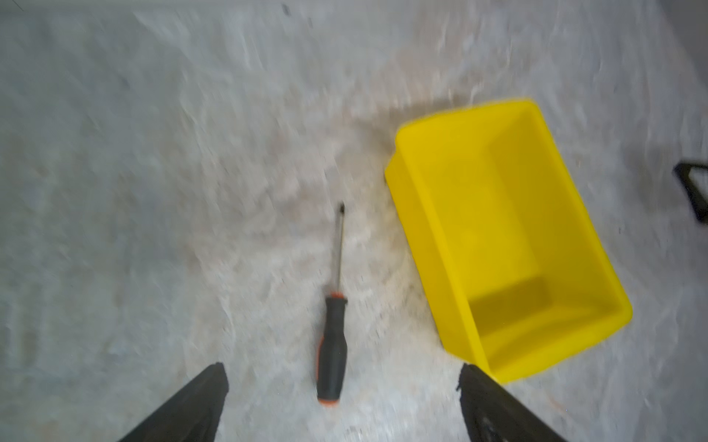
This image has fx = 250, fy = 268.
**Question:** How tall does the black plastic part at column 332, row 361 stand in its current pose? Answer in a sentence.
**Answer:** I'd say 0.026 m.

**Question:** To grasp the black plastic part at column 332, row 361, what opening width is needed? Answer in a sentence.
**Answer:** I'd say 0.026 m.

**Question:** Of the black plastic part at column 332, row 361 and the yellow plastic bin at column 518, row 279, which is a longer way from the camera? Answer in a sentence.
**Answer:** The yellow plastic bin, it's more distant.

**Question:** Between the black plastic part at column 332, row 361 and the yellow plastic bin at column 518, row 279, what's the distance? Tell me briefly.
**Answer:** 0.247 m or so.

